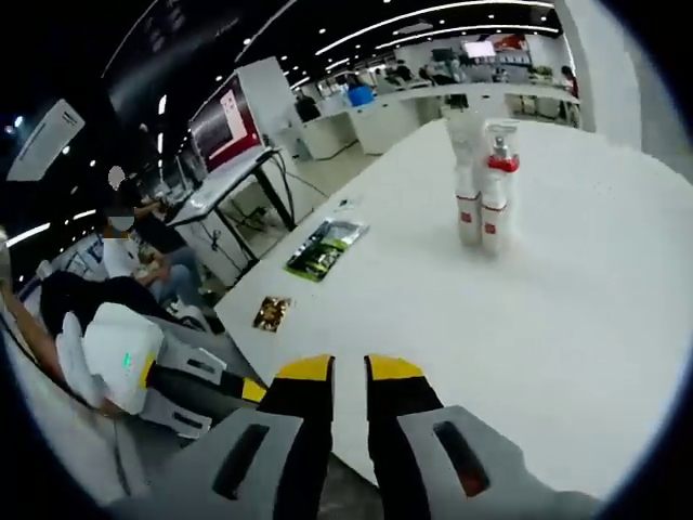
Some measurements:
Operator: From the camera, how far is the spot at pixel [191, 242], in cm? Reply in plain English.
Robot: The spot at pixel [191, 242] lies at roughly 148.4 cm from the camera.
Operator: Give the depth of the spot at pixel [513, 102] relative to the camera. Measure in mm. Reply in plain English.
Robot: Relative to the camera, the spot at pixel [513, 102] sits at a depth of 2647 mm.
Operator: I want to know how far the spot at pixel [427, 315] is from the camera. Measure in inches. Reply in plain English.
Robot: From the viewpoint of this photo, the spot at pixel [427, 315] is 10.0 in away.
